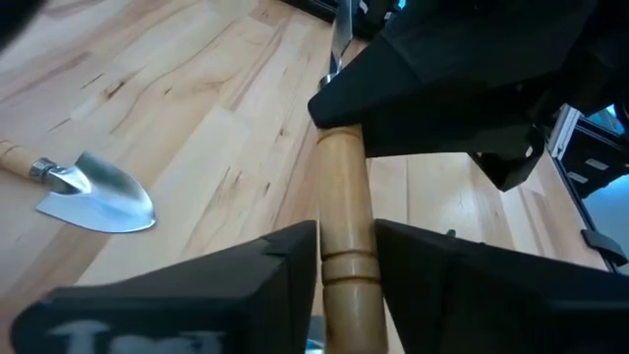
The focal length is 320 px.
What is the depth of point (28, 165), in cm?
21.0
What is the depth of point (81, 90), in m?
0.277
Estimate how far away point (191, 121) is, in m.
0.299
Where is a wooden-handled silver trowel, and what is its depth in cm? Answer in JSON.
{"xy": [96, 200], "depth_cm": 21.9}
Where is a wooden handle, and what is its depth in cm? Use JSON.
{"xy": [350, 270], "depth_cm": 9.3}
